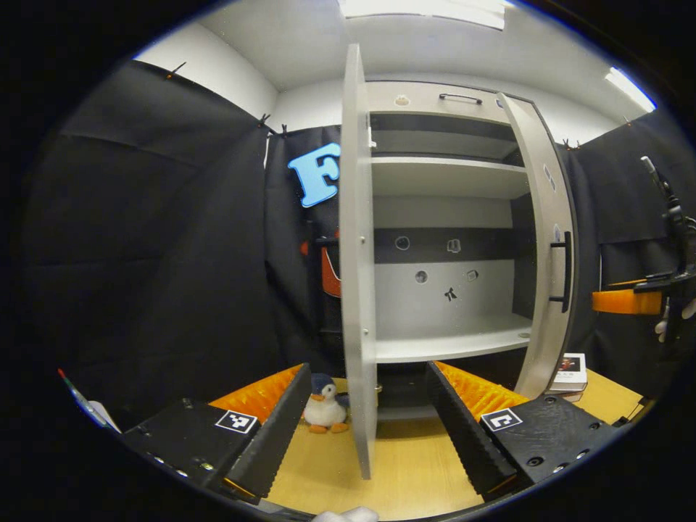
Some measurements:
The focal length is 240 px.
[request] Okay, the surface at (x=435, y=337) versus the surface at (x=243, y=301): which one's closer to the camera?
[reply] surface at (x=435, y=337)
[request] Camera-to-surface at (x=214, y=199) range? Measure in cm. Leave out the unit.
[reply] 71.7
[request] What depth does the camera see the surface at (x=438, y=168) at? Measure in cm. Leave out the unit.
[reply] 43.3
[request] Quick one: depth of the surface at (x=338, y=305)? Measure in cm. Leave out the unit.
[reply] 103.9
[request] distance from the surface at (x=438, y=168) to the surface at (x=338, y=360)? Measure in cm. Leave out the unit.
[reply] 104.3
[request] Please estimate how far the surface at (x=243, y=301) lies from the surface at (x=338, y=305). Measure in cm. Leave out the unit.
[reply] 41.8
